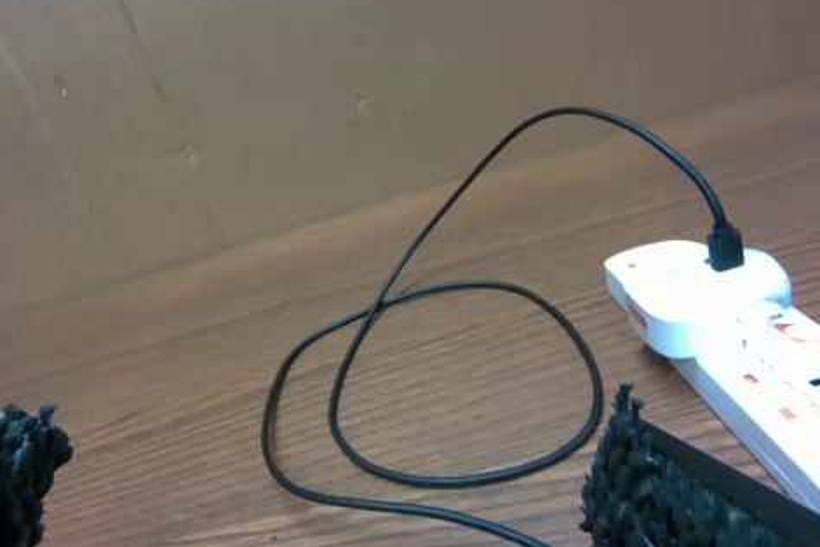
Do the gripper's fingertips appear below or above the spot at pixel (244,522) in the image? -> above
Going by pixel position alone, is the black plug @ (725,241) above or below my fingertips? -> above
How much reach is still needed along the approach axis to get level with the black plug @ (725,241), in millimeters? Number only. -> 167
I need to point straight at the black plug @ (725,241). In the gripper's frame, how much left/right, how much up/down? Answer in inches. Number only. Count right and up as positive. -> (7.3, -1.6)
